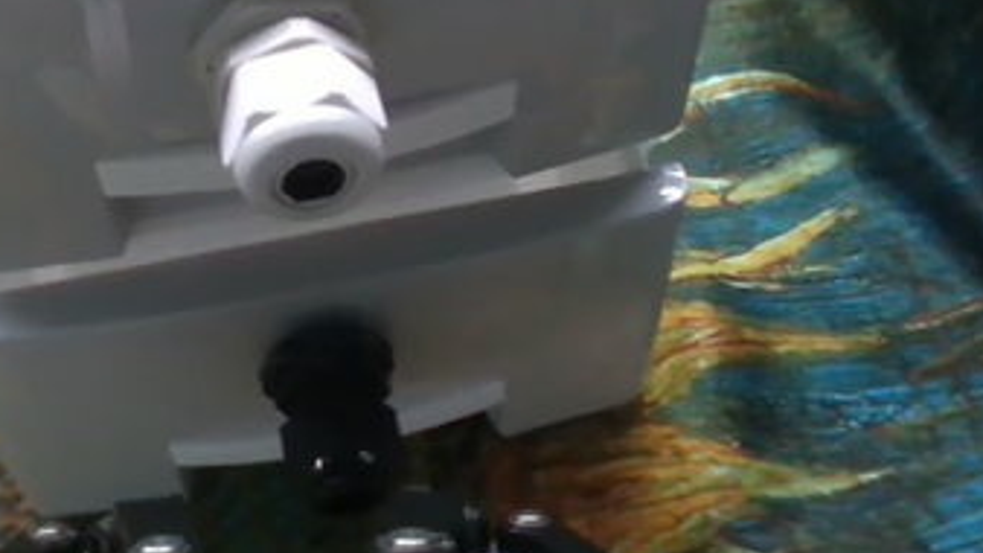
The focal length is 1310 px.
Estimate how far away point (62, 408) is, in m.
0.307
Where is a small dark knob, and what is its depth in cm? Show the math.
Location: (330, 365)
Endpoints: (322, 319), (341, 510)
Size in pixels = √((341 - 322)² + (510 - 319)²) = 192 px
True size ≈ 4.1 cm
Depth = focal length · true size / size in pixels = 1310 · 4.1 / 192 = 28.0 cm
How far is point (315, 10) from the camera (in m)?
0.227
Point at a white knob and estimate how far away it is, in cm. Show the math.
Location: (303, 103)
Endpoints: (302, 18), (302, 216)
Size in pixels = 216 - 18 = 198 px
True size ≈ 3.3 cm
Depth = focal length · true size / size in pixels = 1310 · 3.3 / 198 = 21.8 cm
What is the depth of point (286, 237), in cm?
28.7
